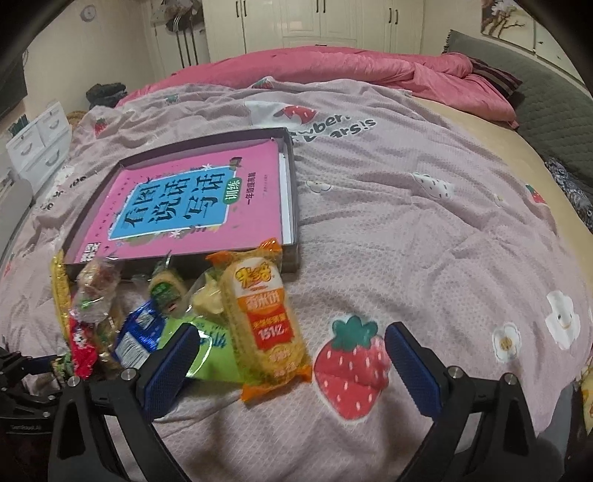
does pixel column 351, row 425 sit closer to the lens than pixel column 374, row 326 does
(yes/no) yes
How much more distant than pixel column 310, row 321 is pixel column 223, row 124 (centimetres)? around 21.0 centimetres
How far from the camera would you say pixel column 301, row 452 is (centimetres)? around 10.1 centimetres
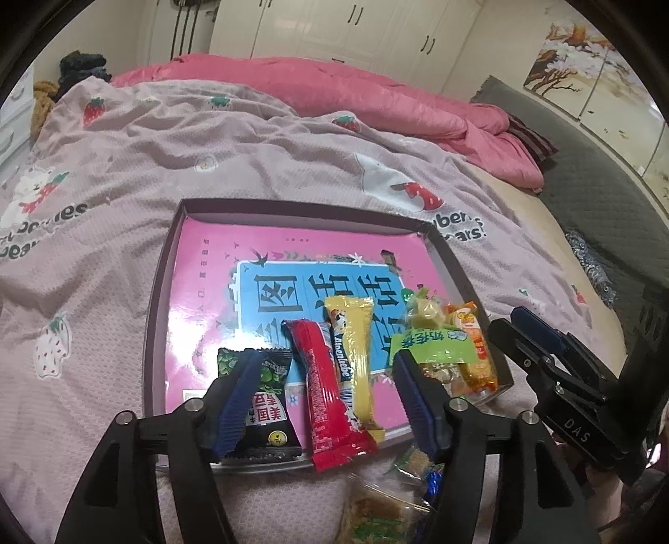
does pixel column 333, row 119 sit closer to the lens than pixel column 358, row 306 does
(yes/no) no
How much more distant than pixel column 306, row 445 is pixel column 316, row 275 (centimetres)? around 9.2 centimetres
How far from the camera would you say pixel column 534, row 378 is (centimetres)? around 11.7 centimetres
